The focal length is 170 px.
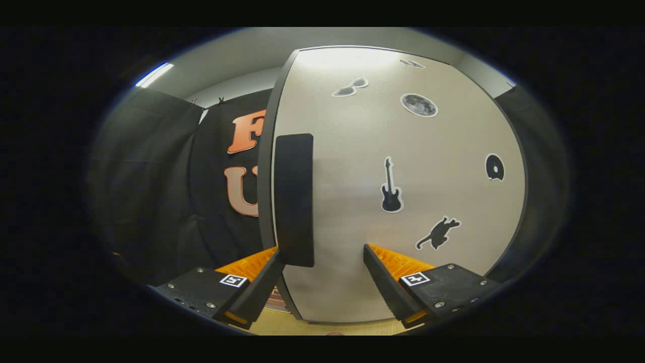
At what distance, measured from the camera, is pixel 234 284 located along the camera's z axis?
6.5 centimetres

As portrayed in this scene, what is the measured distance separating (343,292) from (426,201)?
0.515 ft

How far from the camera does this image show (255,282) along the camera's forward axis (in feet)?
0.26

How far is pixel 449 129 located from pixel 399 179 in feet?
0.38

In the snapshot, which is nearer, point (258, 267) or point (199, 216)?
point (258, 267)

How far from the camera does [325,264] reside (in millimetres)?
158

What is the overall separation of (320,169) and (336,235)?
0.08 m

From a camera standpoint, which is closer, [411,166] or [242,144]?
[411,166]

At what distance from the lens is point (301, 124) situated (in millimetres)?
173

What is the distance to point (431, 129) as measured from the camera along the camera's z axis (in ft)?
0.50

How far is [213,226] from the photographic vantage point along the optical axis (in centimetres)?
67.0

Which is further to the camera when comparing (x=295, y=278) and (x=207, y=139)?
(x=207, y=139)

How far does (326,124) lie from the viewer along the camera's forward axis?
16.9 cm

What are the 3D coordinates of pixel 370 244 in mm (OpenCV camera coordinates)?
(49, 70, 152)

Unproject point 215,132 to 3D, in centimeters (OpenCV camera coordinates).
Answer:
(-61.7, -34.4, 71.8)

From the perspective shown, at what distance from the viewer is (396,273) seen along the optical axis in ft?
0.29

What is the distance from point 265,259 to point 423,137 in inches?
8.56
